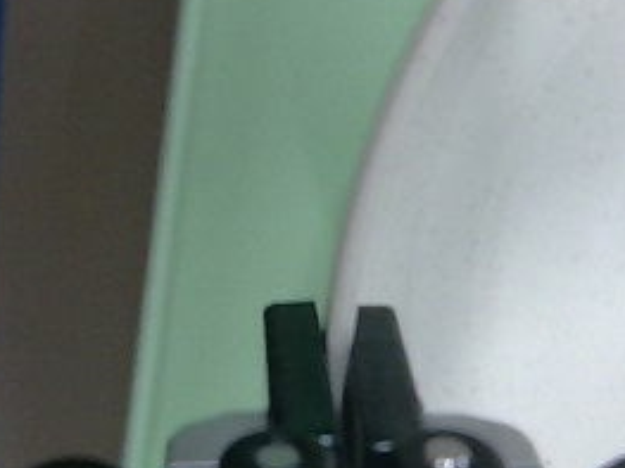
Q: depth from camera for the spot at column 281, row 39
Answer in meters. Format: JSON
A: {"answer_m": 0.216}
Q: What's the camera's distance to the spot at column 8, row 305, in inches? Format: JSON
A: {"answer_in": 8.4}
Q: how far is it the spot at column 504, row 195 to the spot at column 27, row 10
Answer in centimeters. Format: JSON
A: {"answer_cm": 9.2}
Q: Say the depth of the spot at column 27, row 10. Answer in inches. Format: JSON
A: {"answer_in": 7.8}
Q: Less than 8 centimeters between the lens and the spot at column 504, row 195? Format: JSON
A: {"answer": false}
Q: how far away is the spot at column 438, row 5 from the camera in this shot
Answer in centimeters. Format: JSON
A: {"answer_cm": 16.3}
